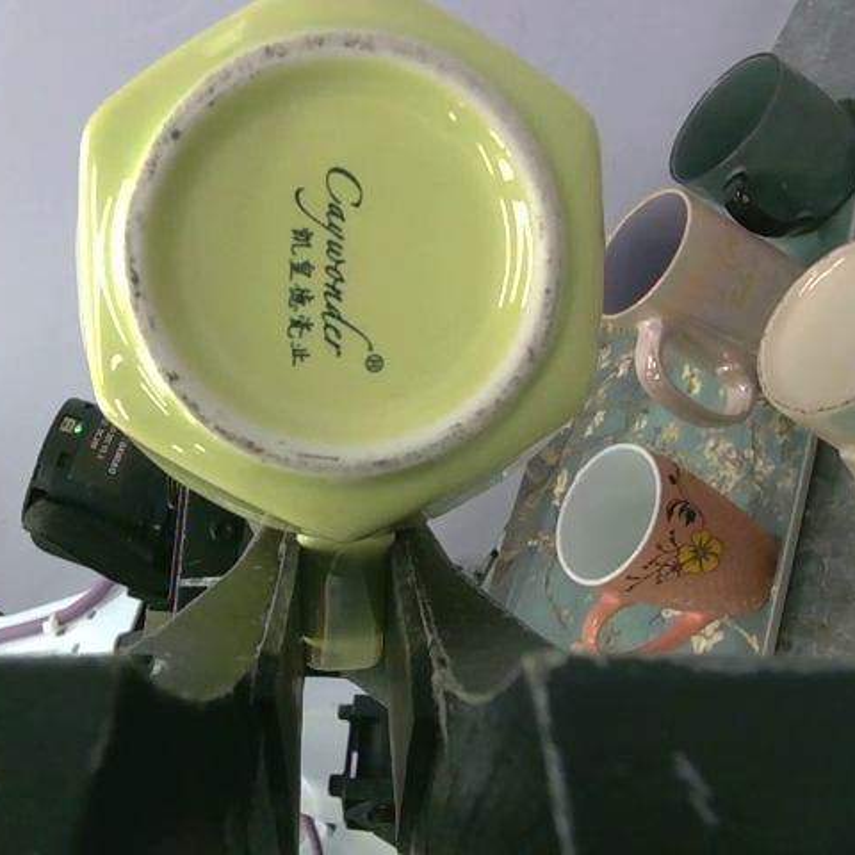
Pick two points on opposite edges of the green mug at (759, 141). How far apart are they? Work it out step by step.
True span ≈ 11.9 cm
Endpoints: (697, 104), (850, 195)
Apparent span = √((850 - 697)² + (195 - 104)²) = 178 px
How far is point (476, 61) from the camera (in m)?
0.085
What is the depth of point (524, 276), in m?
0.084
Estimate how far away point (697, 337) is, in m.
0.454
